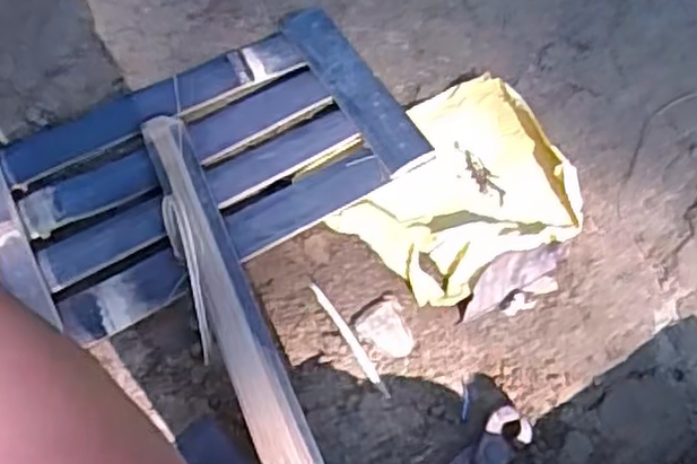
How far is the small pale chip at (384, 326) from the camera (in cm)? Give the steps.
Endpoints: (370, 302), (406, 356)
True size ≈ 4.3 cm
Size in the image = √((406 - 370)² + (356 - 302)²) = 65 px
Focal length ≈ 800 px
Depth = focal length × true size / size in the image = 800 × 4.3 / 65 = 52.9 cm
